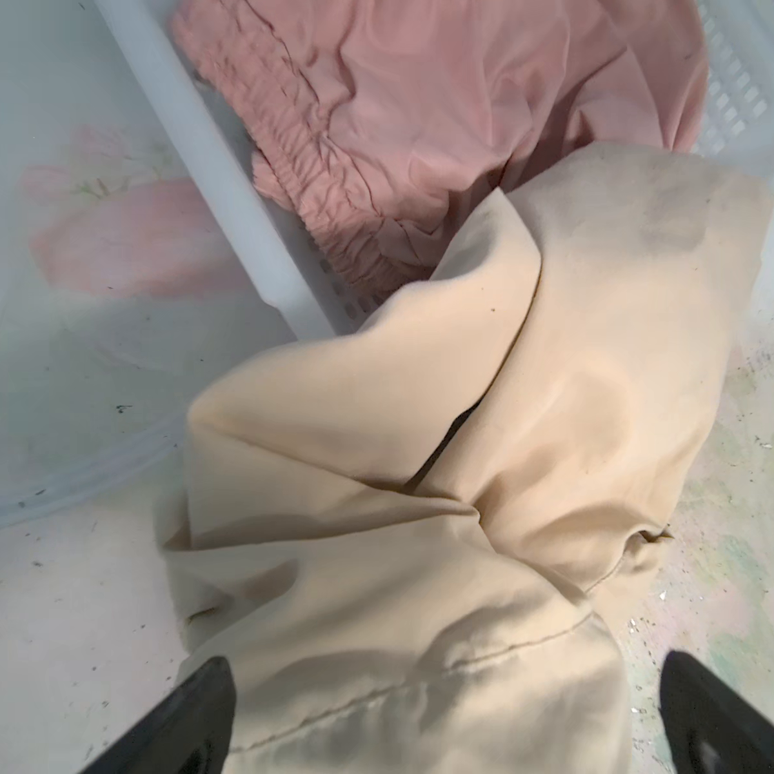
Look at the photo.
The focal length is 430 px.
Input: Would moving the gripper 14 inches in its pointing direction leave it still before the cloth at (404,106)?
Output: no
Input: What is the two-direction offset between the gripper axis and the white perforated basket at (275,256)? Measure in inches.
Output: left by 2.5 inches, up by 2.6 inches
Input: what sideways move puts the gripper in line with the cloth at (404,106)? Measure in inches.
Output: left by 0.7 inches
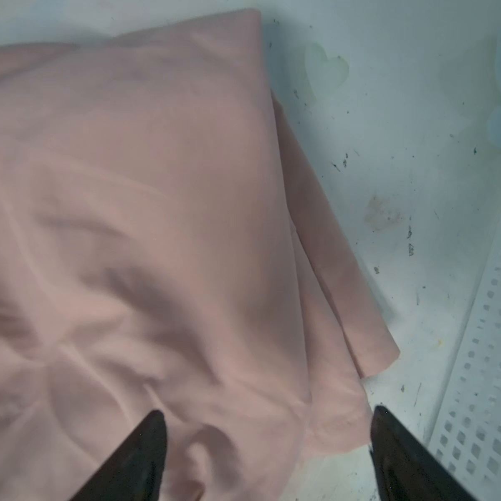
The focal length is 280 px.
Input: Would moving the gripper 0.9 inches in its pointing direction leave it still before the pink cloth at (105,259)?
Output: yes
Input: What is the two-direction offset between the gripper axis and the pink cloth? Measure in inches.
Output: left by 2.9 inches, up by 1.1 inches
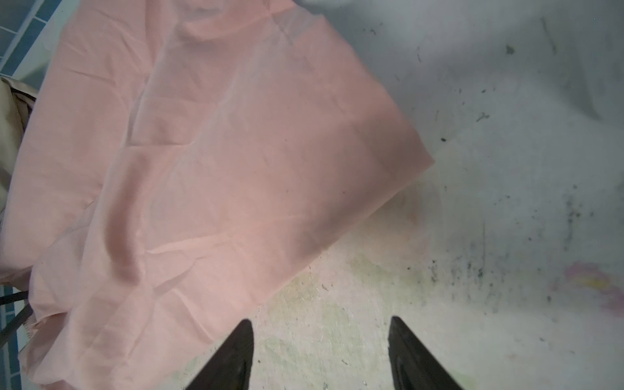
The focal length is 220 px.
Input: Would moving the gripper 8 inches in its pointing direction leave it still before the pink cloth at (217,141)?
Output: no
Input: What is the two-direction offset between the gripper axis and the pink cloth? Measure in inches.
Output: left by 2.8 inches, up by 2.0 inches
